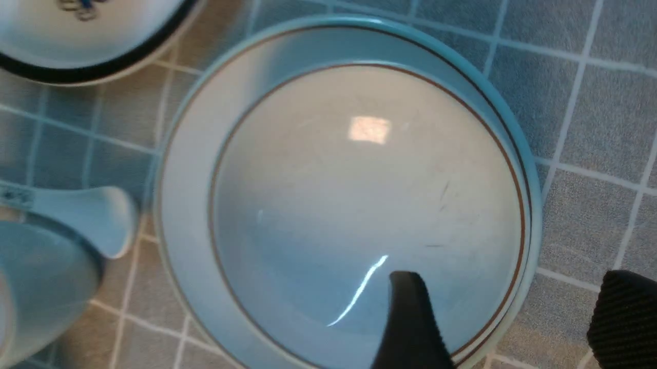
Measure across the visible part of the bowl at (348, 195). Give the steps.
Physical span: about 17.7 cm
Opposite edges: (158, 191), (539, 191)
Apparent span = 539 - 158 = 381 px
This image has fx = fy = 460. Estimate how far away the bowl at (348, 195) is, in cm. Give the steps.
Depth = focal length * physical span / apparent span = 460 * 17.7 / 381 = 21.4 cm
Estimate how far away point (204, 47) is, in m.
0.24
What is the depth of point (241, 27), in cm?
23.7
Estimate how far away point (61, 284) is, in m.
0.23
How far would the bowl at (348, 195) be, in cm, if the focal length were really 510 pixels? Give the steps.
Depth = focal length * physical span / apparent span = 510 * 17.7 / 381 = 23.7 cm
